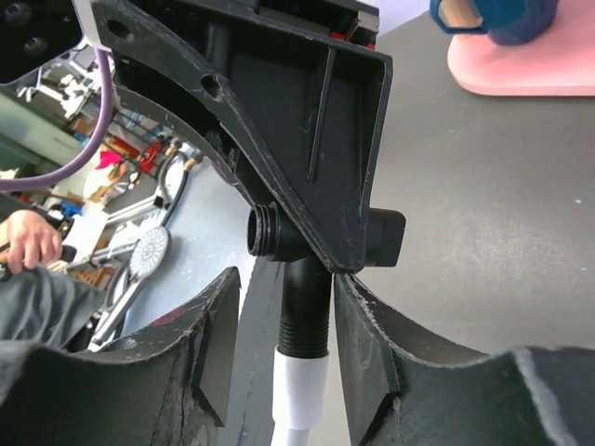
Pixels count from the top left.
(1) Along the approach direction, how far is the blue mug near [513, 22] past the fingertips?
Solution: 319 mm.
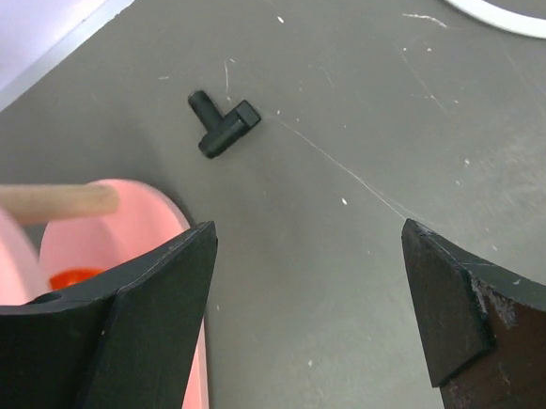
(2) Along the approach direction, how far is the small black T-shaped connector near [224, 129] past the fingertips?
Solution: 176 mm.
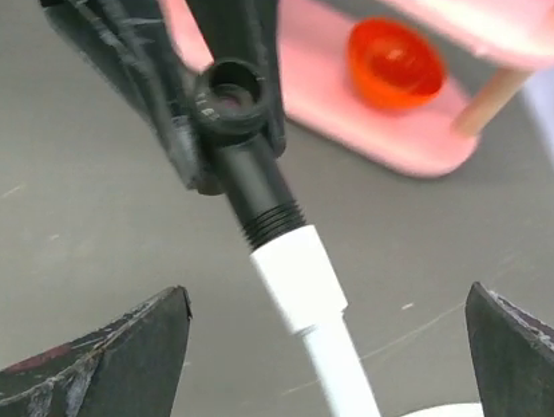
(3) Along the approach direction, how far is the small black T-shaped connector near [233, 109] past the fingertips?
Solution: 49 mm.
